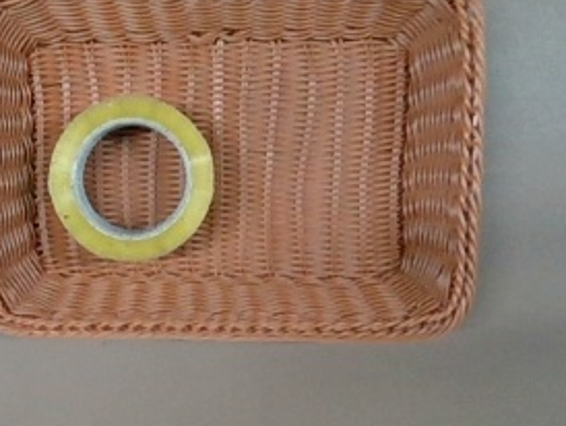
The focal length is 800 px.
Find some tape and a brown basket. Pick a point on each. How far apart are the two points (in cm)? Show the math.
Tape: at (87, 226), depth ≈ 57.6 cm
Brown basket: at (331, 85), depth ≈ 58.3 cm
Gap in the image plane ≈ 20.5 cm
Depth gap = 58.3 − 57.6 = 0.7 cm
Straight-line distance = √(gap in the image plane² + depth gap²) = √(20.5² + 0.7²) = 20.5 cm
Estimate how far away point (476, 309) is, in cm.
60.6
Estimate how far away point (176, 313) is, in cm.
57.8
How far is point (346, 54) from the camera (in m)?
0.579
